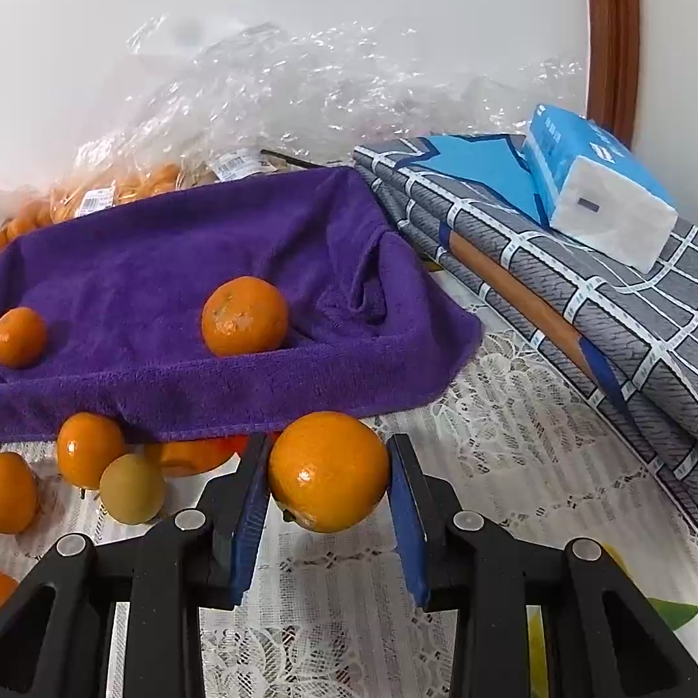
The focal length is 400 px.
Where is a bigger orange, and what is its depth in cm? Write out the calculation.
Location: (327, 465)
Edges: (291, 514), (365, 426)
Span in the image = sqrt((365 - 291)^2 + (514 - 426)^2) = 115 px
Real span ≈ 3.0 cm
Depth = focal length * real span / span in the image = 400 * 3.0 / 115 = 10.4 cm
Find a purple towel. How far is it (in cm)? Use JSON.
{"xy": [121, 283], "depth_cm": 25.6}
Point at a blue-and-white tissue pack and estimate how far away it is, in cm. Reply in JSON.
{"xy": [598, 195], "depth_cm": 19.0}
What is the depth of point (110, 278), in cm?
26.4
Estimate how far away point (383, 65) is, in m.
0.359
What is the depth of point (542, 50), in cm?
36.1
